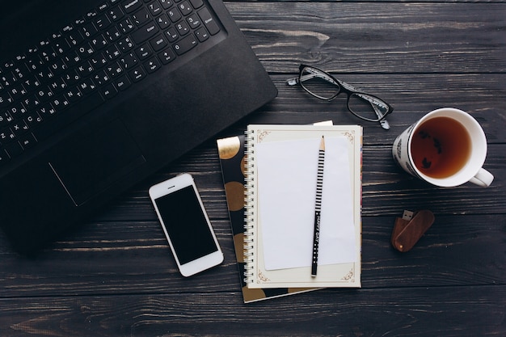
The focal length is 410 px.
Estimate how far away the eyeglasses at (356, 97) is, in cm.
64.2
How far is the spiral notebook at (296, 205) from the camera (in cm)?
62.5
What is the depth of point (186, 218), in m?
0.624
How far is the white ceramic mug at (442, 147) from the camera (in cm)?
58.1
